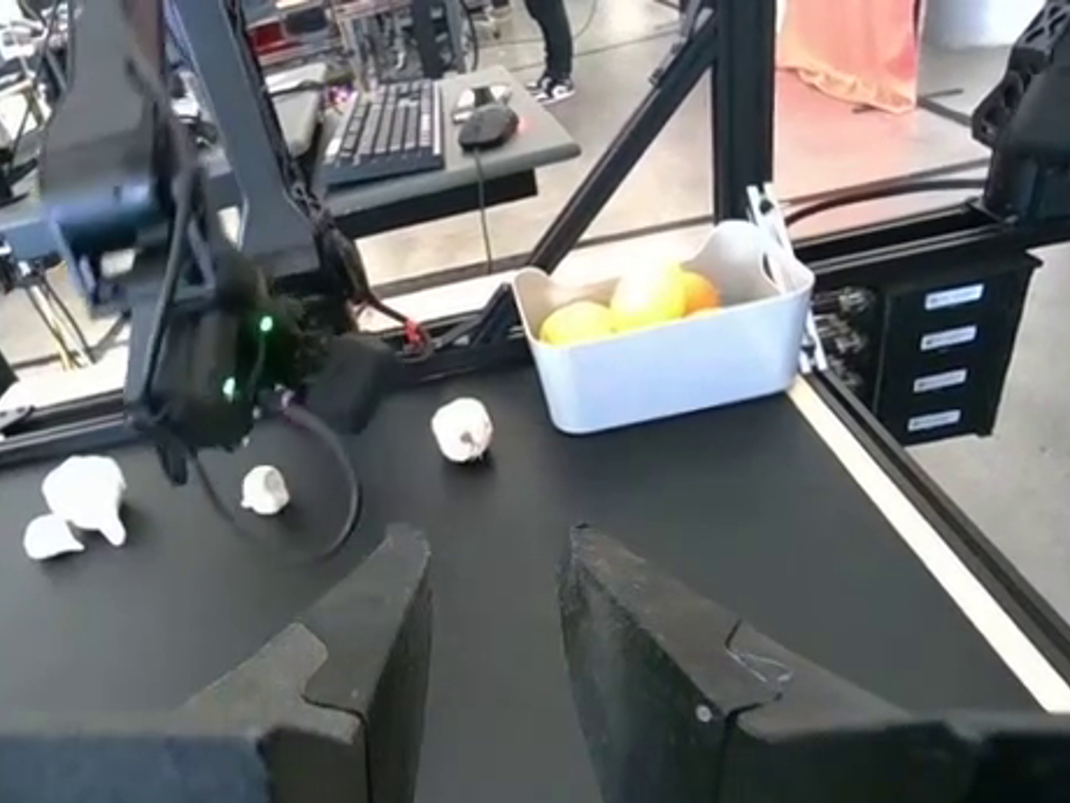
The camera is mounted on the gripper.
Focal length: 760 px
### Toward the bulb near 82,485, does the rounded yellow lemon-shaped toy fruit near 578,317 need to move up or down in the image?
down

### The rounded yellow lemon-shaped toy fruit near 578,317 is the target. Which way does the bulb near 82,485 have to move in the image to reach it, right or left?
right

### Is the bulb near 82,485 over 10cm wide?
no

